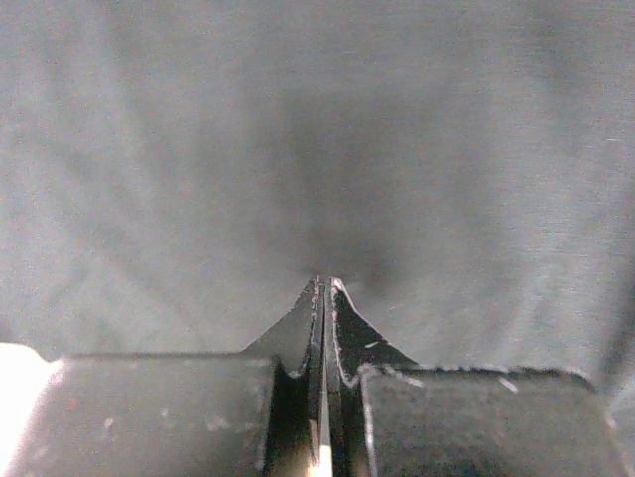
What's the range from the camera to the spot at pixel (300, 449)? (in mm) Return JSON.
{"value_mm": 62}
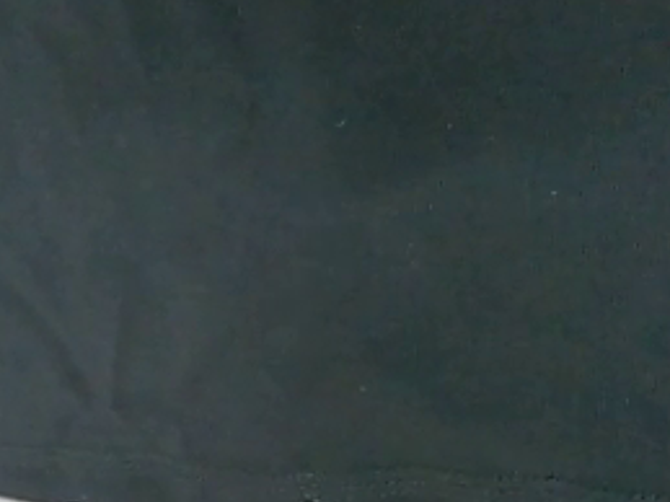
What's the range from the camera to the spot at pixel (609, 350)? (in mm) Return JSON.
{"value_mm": 189}
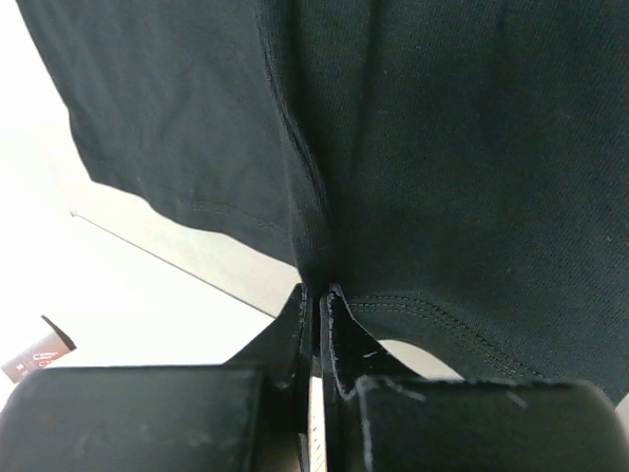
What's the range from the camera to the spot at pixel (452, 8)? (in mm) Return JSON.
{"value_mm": 114}
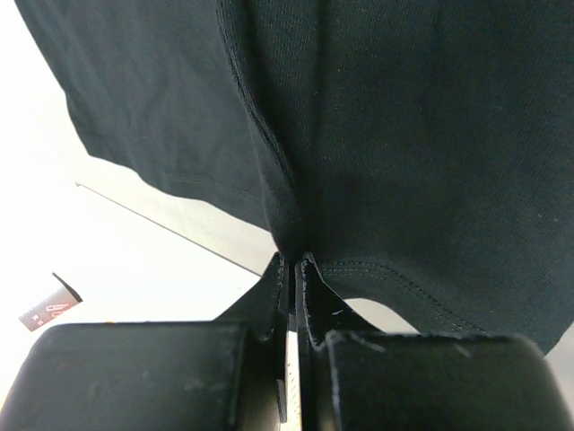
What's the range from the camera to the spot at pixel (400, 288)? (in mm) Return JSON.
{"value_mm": 167}
